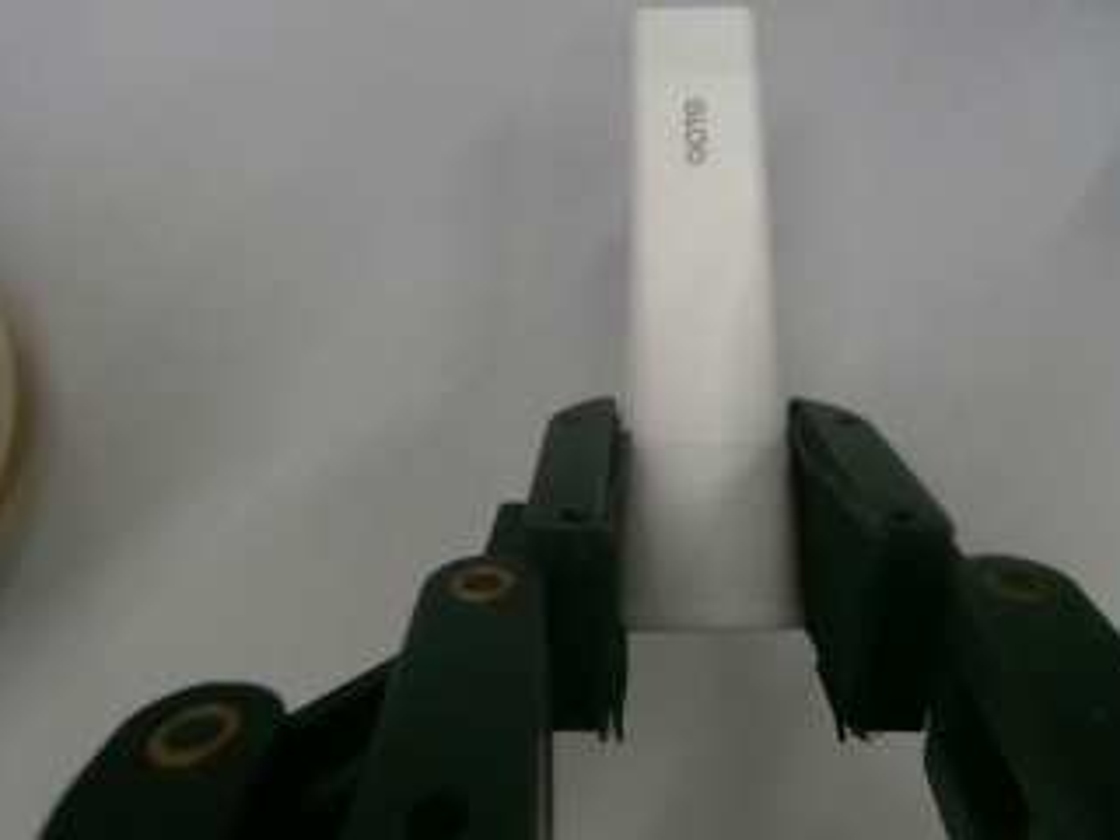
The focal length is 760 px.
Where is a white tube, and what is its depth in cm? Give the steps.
Location: (708, 540)
Edges: (631, 318), (771, 318)
Apparent span = 771 - 631 = 140 px
Actual span ≈ 1.6 cm
Depth = focal length × actual span / apparent span = 760 × 1.6 / 140 = 8.7 cm
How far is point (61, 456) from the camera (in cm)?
13.4
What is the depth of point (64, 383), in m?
0.137
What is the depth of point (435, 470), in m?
0.137
